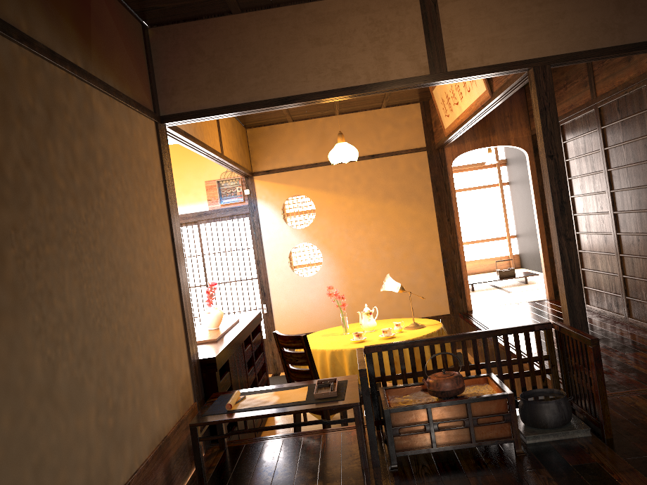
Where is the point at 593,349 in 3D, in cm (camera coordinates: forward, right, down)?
(312, 133, 53)

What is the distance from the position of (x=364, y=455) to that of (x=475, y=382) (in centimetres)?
76

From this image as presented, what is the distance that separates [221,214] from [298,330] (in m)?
1.72

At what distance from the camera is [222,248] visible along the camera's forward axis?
956 centimetres

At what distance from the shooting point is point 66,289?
224 centimetres

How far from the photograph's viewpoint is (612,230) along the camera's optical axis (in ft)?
18.7

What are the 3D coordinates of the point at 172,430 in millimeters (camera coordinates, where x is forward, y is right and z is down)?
(3196, -772, 962)

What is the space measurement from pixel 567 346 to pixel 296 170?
4685 millimetres

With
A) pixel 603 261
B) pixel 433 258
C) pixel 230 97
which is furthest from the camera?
pixel 433 258

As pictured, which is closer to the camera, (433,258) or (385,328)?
(385,328)

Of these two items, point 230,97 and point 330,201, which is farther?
point 330,201

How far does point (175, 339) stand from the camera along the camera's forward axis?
3500 mm

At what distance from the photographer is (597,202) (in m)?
5.98

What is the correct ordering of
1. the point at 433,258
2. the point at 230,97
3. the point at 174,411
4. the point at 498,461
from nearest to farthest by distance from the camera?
the point at 498,461, the point at 174,411, the point at 230,97, the point at 433,258

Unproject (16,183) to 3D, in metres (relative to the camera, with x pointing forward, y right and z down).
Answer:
(1.99, -0.99, -0.19)

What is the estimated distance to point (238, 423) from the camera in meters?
4.39

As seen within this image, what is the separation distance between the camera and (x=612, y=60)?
520 cm

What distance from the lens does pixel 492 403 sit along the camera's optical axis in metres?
3.11

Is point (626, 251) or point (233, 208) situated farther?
point (233, 208)

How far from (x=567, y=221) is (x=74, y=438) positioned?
289cm

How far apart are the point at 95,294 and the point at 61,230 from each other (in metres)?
0.34

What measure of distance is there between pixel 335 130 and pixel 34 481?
620cm

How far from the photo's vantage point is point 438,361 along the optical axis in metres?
5.21
